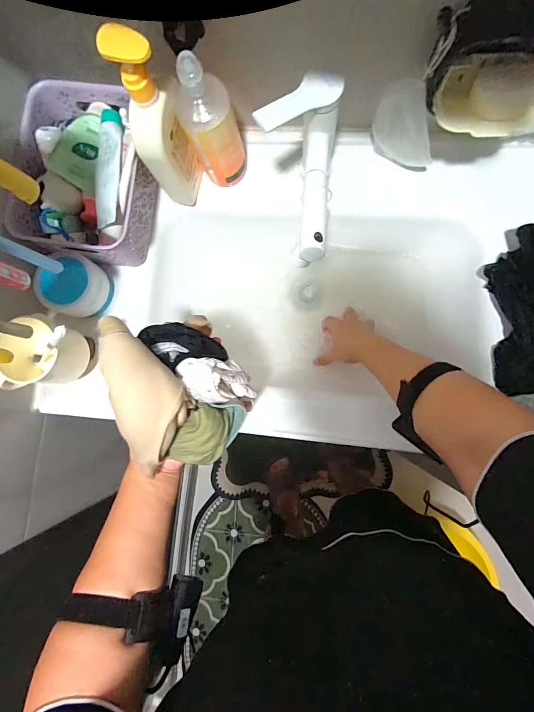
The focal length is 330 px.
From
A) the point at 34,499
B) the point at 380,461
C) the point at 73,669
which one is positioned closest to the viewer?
the point at 73,669

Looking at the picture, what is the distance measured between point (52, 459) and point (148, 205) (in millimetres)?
454

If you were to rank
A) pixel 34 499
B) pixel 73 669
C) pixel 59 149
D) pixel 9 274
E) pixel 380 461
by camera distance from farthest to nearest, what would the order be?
pixel 380 461
pixel 34 499
pixel 59 149
pixel 9 274
pixel 73 669

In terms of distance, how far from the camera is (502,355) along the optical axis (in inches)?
18.22

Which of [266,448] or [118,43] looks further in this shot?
[266,448]

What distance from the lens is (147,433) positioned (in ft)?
0.957

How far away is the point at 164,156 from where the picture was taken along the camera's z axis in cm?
42.6

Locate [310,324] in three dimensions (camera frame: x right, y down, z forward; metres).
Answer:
(0.080, -0.058, 0.613)

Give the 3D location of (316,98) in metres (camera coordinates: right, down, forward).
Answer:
(0.052, -0.274, 0.355)

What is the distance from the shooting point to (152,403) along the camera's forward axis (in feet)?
0.934

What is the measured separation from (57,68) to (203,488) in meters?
1.251

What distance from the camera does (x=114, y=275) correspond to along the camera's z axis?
1.770ft

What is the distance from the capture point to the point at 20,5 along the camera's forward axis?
42.1 centimetres

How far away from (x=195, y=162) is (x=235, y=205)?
98mm

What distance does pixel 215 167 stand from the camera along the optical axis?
491 millimetres

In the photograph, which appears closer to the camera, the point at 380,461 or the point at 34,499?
the point at 34,499

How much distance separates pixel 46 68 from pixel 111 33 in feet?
0.802

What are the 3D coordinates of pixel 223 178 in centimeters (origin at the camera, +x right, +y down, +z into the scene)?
(-6.7, -27.6, 51.8)

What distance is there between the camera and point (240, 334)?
62.2 centimetres

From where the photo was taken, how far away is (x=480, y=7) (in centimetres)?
33.6

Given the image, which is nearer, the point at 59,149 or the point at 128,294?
the point at 59,149

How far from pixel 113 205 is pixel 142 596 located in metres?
0.460

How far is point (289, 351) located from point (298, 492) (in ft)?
2.703
